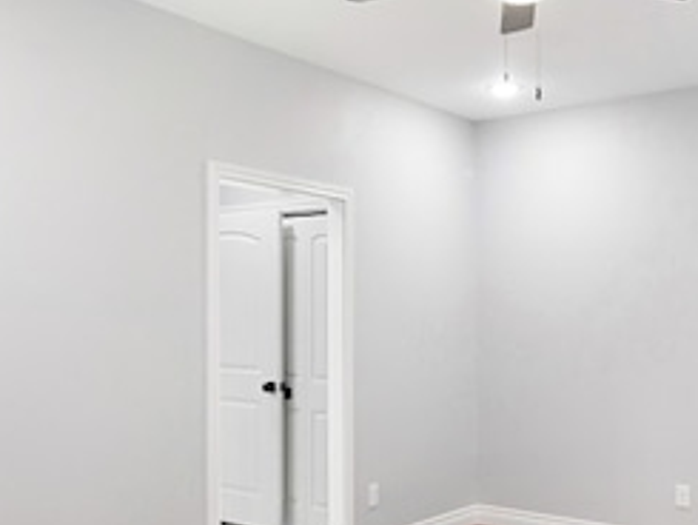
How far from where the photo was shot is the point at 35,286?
3429 millimetres

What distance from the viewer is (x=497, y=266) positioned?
5689 millimetres

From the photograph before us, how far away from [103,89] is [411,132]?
2.12 m

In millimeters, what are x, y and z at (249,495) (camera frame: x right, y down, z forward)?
(-632, 1509, 5657)

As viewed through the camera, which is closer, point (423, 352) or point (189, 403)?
point (189, 403)

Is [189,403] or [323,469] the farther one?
[323,469]

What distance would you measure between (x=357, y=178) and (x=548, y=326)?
154 cm

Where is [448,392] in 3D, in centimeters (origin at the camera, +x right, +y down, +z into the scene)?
(64, 83, 552)

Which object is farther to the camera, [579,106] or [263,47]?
[579,106]

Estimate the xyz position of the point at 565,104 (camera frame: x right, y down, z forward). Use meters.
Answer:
(1.32, -0.94, 5.37)

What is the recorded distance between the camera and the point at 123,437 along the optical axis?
12.0 ft

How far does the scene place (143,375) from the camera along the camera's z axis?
3.76 meters

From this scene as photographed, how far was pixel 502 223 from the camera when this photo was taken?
5.68m

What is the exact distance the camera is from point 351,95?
494cm

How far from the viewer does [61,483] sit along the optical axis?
345 cm

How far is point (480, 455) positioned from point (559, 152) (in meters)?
2.00

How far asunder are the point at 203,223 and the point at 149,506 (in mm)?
1256

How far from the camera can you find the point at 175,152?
3964mm

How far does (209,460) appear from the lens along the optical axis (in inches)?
157

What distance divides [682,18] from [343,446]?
2.71 metres

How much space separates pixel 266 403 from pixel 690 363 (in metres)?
2.57
